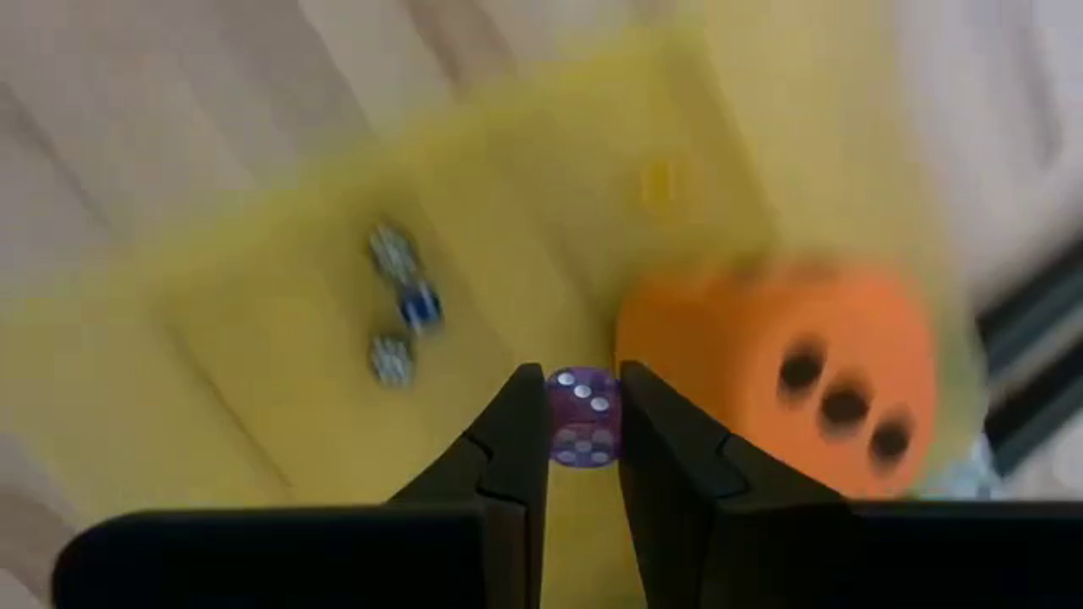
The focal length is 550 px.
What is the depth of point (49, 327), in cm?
17.6
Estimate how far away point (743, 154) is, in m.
0.238
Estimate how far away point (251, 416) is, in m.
0.195
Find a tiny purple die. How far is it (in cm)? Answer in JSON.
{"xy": [582, 420], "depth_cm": 9.7}
